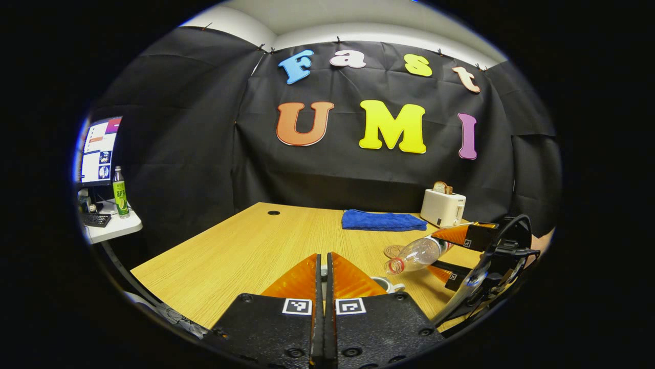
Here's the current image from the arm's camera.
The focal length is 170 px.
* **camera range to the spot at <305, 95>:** 0.800 meters
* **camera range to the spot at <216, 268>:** 0.243 meters
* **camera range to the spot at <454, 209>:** 0.481 meters
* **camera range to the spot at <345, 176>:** 0.748 meters
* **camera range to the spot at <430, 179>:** 0.687 meters
